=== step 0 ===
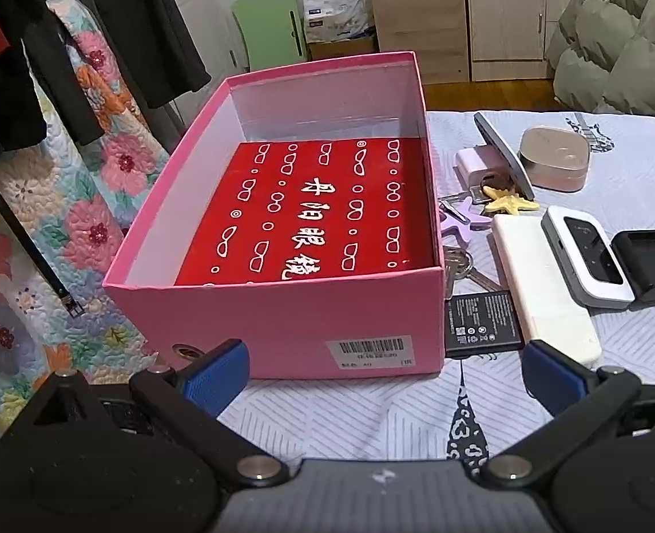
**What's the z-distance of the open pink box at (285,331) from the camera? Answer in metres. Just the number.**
0.242

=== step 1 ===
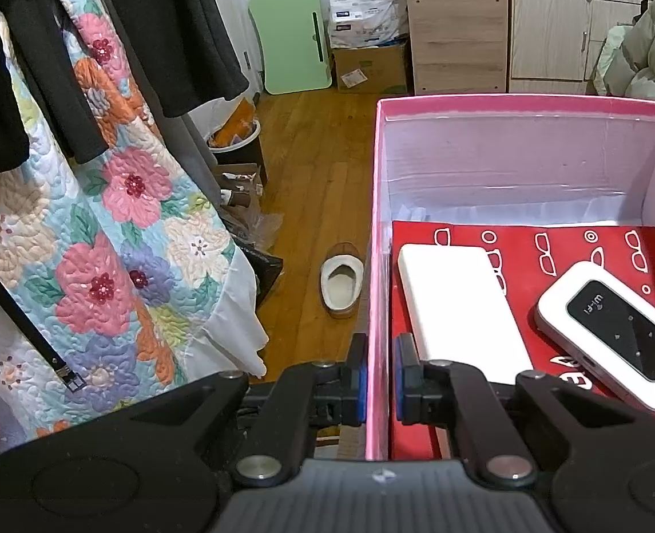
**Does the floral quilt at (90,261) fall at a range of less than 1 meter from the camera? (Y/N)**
Y

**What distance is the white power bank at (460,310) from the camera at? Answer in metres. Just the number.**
0.200

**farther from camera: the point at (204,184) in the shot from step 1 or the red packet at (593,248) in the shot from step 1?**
point at (204,184) in the shot from step 1

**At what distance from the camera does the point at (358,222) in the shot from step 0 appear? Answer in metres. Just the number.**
0.354

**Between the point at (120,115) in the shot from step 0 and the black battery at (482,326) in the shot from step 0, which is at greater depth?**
point at (120,115) in the shot from step 0

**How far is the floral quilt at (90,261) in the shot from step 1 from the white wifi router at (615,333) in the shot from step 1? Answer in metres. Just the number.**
0.631

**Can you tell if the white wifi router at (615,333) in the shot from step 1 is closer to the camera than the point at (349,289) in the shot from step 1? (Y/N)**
Y

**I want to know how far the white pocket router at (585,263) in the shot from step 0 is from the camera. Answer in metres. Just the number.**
0.270

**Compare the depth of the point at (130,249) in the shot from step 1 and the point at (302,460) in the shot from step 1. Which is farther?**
point at (130,249) in the shot from step 1

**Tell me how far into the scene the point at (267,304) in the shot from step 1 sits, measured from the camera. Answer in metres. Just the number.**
1.214

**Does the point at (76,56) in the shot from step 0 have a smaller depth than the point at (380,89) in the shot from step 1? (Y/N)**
Y

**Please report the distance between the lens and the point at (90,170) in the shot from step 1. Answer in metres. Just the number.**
0.714

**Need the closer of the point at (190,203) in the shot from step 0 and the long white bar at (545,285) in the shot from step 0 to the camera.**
long white bar at (545,285) in the shot from step 0

